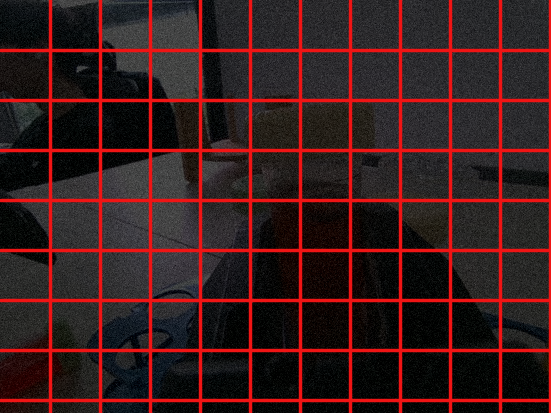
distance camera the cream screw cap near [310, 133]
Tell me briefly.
The cream screw cap near [310, 133] sits 7.2 cm from the camera.
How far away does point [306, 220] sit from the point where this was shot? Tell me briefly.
In this image, the depth of point [306, 220] is roughly 7.9 cm.
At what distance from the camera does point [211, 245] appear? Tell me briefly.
Point [211, 245] sits 35.6 cm from the camera.
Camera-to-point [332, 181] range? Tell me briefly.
The camera is separated from point [332, 181] by 7.8 cm.
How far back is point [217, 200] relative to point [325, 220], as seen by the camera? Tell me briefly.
The depth of point [217, 200] exceeds that of point [325, 220] by 41.5 cm.
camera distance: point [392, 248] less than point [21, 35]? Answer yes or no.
Yes.
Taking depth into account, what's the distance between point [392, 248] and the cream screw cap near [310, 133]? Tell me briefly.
The cream screw cap near [310, 133] lies at a distance from point [392, 248] of about 2.9 cm.
